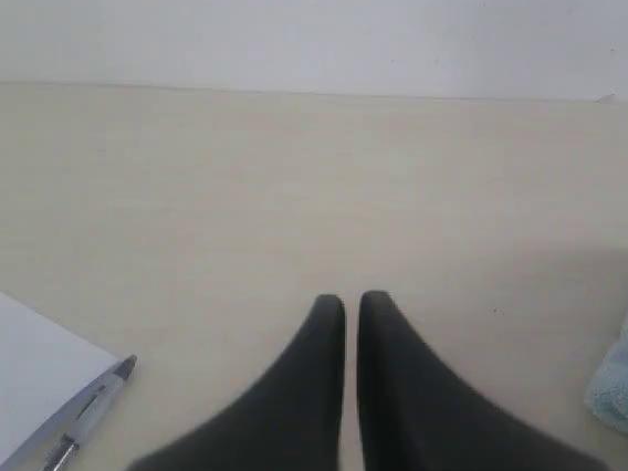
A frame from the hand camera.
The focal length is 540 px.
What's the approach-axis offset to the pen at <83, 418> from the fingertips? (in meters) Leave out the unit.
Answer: 0.13
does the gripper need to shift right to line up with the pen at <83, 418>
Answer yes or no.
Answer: No.
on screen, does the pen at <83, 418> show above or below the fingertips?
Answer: Below.
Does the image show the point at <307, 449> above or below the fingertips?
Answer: Below.
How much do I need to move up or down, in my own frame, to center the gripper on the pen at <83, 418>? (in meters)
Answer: down 0.13
